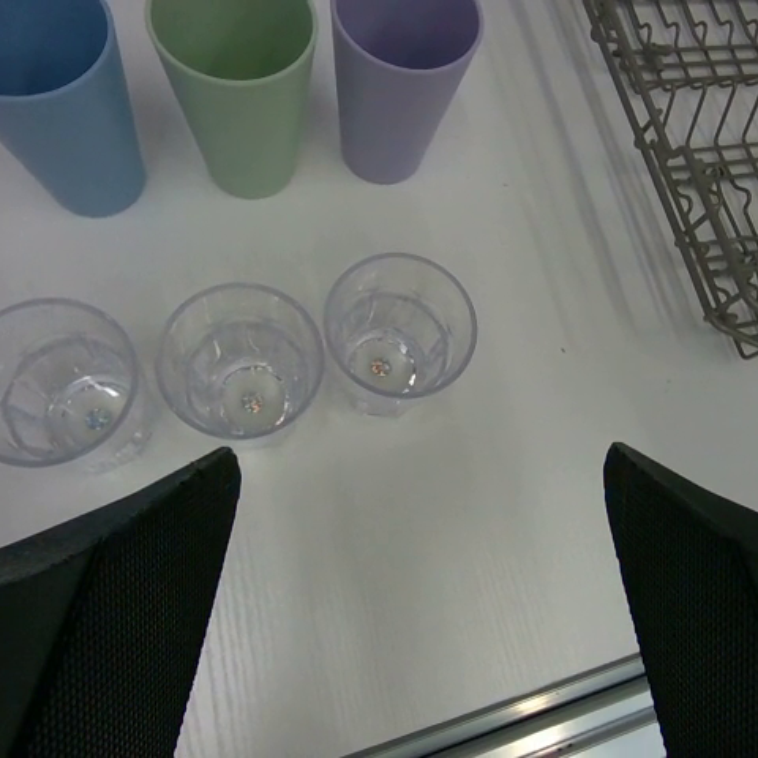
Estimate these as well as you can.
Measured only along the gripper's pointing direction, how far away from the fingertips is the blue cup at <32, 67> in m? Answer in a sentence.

That'd be 0.285 meters.

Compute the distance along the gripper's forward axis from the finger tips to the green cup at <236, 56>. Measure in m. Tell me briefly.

Approx. 0.320 meters.

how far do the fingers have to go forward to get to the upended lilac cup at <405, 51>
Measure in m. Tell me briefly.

Estimated 0.348 meters.

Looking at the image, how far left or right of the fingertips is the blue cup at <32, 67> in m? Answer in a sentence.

That's 0.224 meters to the left.

